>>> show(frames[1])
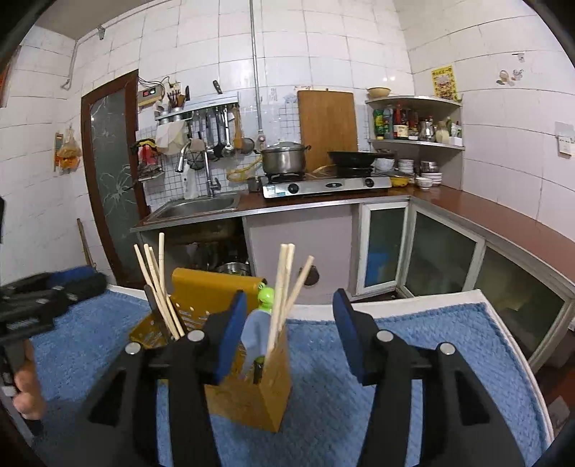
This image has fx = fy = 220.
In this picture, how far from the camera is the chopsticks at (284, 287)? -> 16 centimetres
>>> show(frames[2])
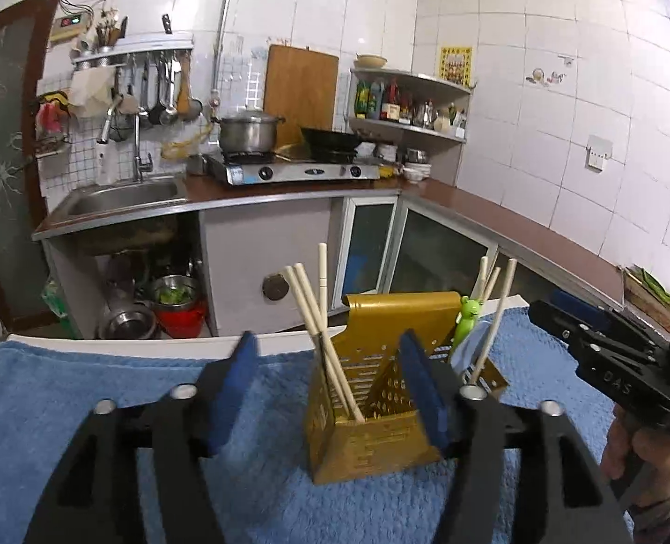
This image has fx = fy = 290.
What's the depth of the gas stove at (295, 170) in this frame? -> 105 centimetres
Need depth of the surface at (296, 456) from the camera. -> 24 centimetres
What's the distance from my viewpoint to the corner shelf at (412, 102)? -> 153 centimetres
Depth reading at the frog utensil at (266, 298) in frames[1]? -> 18 centimetres
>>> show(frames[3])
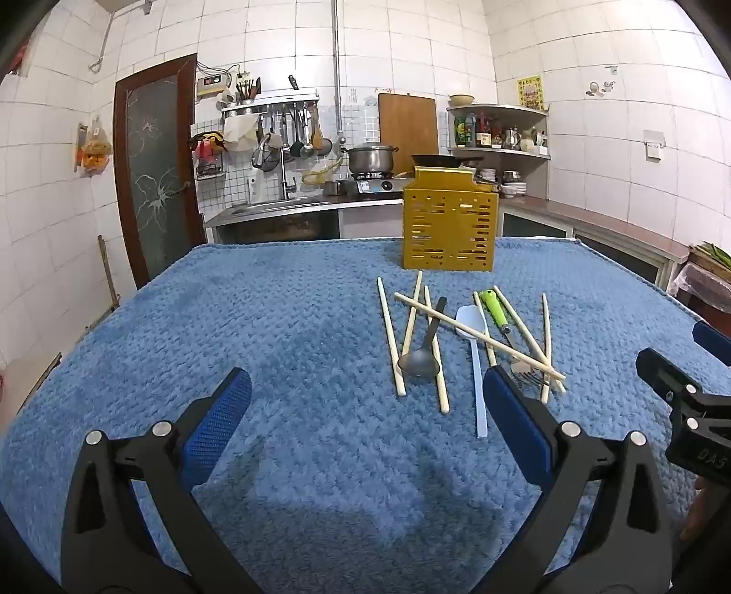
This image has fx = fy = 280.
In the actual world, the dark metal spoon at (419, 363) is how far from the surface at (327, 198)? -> 131 centimetres
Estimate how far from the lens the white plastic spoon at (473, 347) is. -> 26 centimetres
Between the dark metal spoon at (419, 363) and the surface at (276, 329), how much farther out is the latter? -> 7 centimetres
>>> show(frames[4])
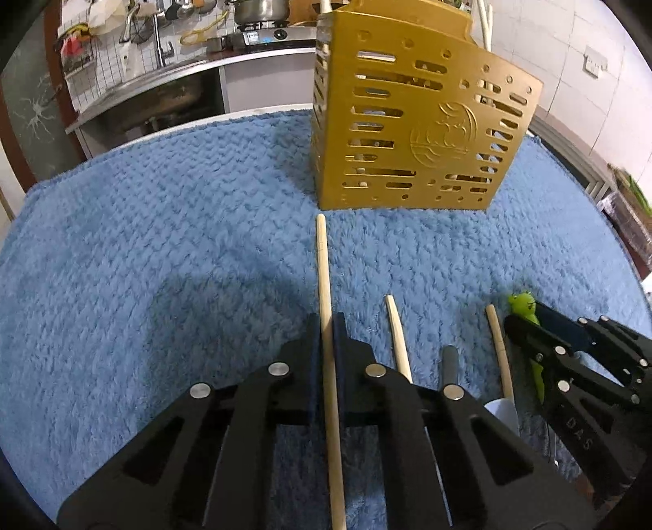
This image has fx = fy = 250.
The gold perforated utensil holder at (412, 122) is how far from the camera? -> 12 centimetres
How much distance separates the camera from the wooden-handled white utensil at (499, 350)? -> 12 centimetres
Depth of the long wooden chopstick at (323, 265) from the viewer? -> 14 centimetres
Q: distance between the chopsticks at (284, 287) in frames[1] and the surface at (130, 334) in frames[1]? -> 17 centimetres
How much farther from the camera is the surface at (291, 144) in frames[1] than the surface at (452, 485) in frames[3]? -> 98 centimetres
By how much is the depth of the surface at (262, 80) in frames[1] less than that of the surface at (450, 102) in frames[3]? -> 40 centimetres
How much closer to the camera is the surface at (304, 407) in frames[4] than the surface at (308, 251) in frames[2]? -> 121 centimetres
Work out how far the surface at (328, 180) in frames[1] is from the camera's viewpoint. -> 108 centimetres
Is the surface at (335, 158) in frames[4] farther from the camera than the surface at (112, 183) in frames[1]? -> no
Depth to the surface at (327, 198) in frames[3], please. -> 140 centimetres
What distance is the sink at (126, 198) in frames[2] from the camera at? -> 83 centimetres
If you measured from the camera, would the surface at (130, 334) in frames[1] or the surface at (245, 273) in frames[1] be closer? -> the surface at (130, 334) in frames[1]
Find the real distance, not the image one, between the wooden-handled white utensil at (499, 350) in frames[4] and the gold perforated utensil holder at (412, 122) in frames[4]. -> 14 centimetres
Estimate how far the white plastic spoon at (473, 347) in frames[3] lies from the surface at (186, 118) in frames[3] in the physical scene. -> 193 centimetres
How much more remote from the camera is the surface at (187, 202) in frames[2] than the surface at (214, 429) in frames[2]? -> 76 centimetres
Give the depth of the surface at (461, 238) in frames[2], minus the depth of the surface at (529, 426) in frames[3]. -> 104 centimetres
